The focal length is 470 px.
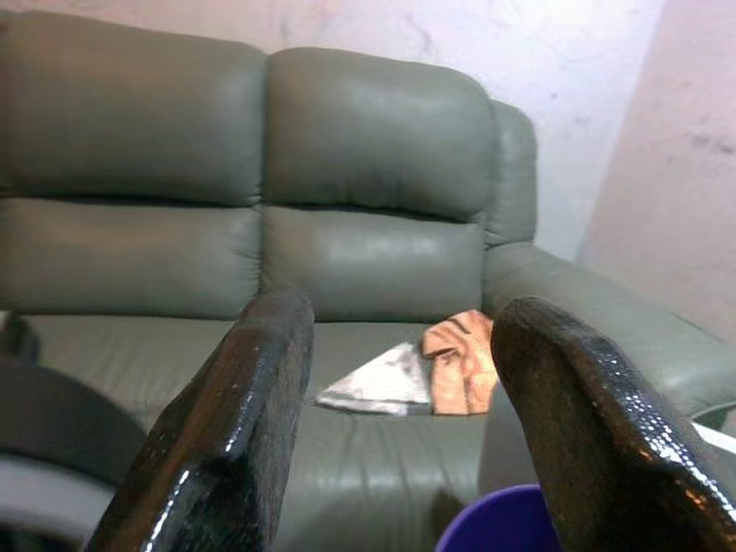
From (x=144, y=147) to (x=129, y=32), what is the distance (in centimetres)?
24.3

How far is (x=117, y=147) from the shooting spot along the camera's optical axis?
33.95 inches

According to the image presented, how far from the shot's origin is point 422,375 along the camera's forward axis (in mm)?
839

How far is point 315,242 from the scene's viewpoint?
951mm

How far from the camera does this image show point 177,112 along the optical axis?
870 mm

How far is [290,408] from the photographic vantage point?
77 millimetres

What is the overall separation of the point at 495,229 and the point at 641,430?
1078mm

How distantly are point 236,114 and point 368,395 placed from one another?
0.585 metres

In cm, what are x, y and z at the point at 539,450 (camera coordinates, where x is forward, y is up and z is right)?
(8.2, -3.1, 3.0)

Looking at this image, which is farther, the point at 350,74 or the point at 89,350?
the point at 350,74

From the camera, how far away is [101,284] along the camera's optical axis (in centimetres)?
86.5

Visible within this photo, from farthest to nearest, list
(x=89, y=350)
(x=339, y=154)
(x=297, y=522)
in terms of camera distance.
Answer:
(x=339, y=154)
(x=89, y=350)
(x=297, y=522)

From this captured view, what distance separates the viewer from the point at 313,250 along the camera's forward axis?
0.945 meters

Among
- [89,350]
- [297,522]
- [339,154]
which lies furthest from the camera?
[339,154]

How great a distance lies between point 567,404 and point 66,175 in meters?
1.019

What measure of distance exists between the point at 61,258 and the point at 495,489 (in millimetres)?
835

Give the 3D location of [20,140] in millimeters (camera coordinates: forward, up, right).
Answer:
(840, 245, -641)

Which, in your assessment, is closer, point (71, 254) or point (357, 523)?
point (357, 523)

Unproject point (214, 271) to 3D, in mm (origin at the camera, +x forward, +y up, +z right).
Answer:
(910, 7, -309)

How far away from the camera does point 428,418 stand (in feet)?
2.497

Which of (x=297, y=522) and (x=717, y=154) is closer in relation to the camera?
(x=297, y=522)

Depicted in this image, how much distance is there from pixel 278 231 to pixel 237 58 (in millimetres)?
356

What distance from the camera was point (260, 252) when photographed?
3.139 feet
